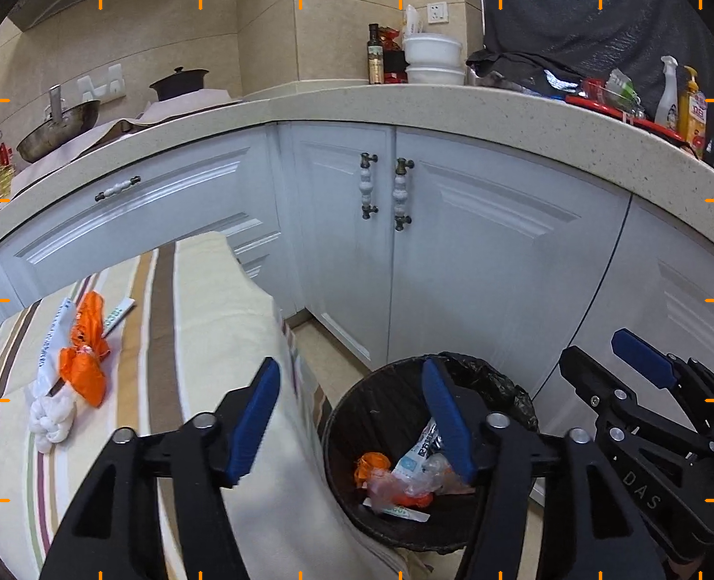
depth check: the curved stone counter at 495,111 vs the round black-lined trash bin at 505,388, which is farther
the round black-lined trash bin
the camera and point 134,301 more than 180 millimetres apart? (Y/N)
Y
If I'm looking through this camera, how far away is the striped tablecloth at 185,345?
207 millimetres
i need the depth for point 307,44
615 millimetres
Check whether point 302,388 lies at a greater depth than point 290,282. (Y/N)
N
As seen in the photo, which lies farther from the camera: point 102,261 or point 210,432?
point 102,261
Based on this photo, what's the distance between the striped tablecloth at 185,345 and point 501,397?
377 millimetres
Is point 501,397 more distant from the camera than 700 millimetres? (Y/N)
N
